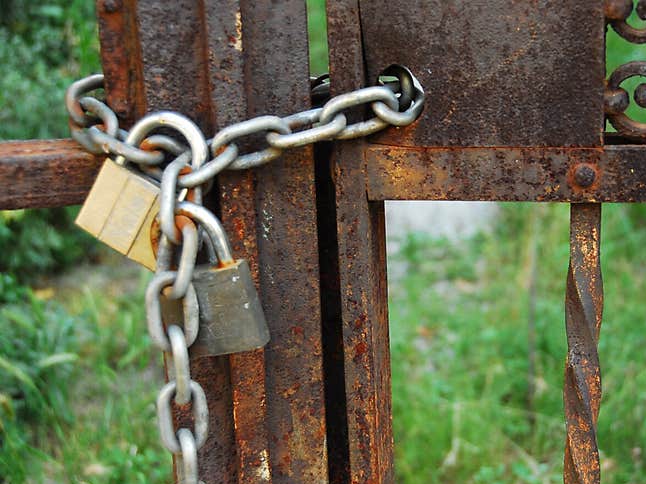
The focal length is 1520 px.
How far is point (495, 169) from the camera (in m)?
0.855
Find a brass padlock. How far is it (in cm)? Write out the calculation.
Pixel: (134, 194)
Endpoints: (108, 244), (176, 114)
Apparent size = sqrt((176 - 108)**2 + (244 - 114)**2) = 147 px
Real size ~ 8.0 cm
Depth = focal length * real size / apparent size = 1520 * 8.0 / 147 = 82.7 cm
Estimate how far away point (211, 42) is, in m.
0.838
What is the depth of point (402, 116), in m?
0.830
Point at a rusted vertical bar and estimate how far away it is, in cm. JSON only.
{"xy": [581, 393], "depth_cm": 88.9}
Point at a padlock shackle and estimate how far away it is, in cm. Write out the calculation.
Pixel: (178, 126)
Endpoints: (132, 126), (207, 142)
Apparent size = sqrt((207 - 132)**2 + (142 - 126)**2) = 77 px
Real size ~ 4.2 cm
Depth = focal length * real size / apparent size = 1520 * 4.2 / 77 = 82.9 cm
